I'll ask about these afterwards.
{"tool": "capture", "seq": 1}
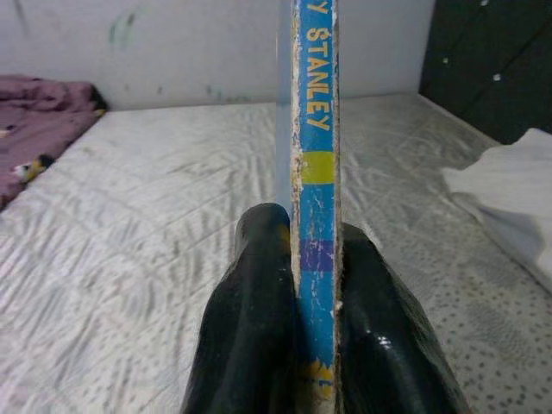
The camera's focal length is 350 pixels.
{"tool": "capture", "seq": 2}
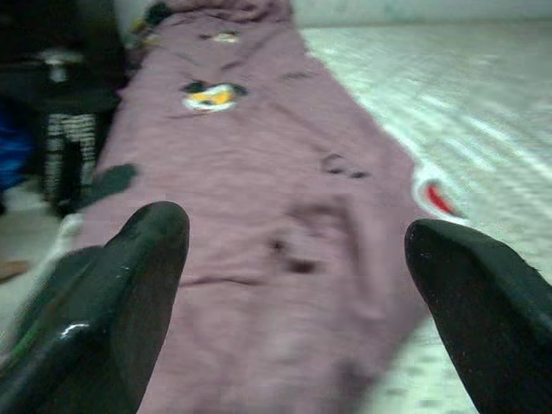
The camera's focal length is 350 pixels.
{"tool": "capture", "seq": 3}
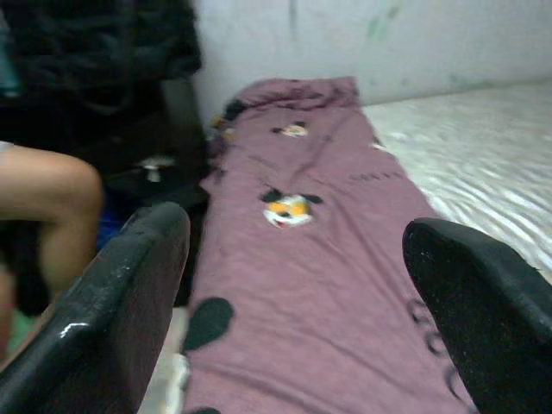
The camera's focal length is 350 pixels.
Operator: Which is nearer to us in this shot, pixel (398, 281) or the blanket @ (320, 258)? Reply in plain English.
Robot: Between the blanket @ (320, 258) and pixel (398, 281), the nearer to the camera turns out to be pixel (398, 281).
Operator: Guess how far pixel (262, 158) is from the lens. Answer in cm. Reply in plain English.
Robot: Pixel (262, 158) has a depth from the camera of 93.2 cm.
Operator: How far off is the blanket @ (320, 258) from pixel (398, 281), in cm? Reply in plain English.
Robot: The distance separating pixel (398, 281) and the blanket @ (320, 258) is roughly 12.5 cm.
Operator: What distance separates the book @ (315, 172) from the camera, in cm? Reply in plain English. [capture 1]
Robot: The camera's distance to the book @ (315, 172) comes out to 6.7 cm.
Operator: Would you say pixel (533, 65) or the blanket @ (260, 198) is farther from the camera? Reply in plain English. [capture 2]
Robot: For pixel (533, 65) versus the blanket @ (260, 198), the deeper object is pixel (533, 65).
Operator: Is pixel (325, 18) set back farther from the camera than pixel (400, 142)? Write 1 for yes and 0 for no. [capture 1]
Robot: 0
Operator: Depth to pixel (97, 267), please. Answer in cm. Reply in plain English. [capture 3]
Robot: The estimated depth of pixel (97, 267) from the camera is 6.4 cm.
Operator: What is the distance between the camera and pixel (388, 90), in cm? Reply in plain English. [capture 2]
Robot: The camera is separated from pixel (388, 90) by 73.4 cm.
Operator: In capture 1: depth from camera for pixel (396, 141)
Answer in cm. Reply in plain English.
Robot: Seen from the camera, pixel (396, 141) lies at a depth of 104.2 cm.
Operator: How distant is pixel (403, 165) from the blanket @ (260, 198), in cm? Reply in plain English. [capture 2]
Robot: The straight-line distance between the blanket @ (260, 198) and pixel (403, 165) is 18.5 cm.
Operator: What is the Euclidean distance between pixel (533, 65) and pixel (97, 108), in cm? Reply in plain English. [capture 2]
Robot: The direct distance between pixel (533, 65) and pixel (97, 108) works out to 112.2 cm.
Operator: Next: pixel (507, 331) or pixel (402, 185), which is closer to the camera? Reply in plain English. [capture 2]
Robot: Looking at pixel (507, 331) and pixel (402, 185), what sits nearer the lens is pixel (507, 331).
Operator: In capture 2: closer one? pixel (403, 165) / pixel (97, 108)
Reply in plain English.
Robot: Looking at pixel (403, 165) and pixel (97, 108), the camera sits closer to pixel (403, 165).
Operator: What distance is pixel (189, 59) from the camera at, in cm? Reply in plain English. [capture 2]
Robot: From where the picture was taken, pixel (189, 59) is about 83.6 cm away.
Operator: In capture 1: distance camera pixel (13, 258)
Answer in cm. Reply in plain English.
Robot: Relative to the camera, pixel (13, 258) sits at a depth of 65.6 cm.
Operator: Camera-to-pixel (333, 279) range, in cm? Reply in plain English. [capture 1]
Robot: From the look of it, pixel (333, 279) is 6.4 cm from the camera.
